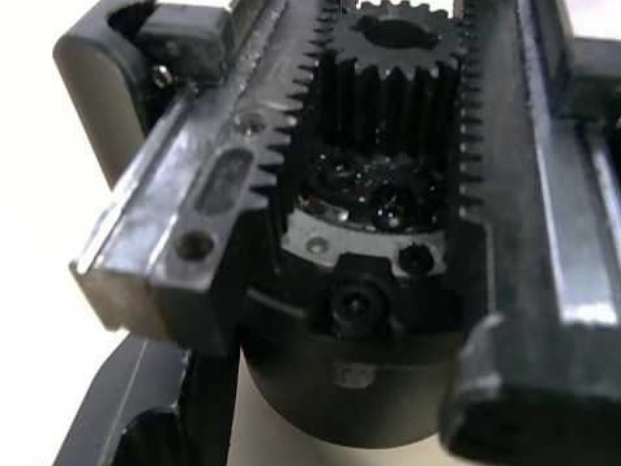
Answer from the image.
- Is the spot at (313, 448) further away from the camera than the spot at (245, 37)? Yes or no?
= Yes.
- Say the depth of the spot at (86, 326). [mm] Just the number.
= 108
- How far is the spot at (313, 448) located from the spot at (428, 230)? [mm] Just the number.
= 48
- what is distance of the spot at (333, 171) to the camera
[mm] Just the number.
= 69
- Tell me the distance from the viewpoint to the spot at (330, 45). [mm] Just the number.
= 67
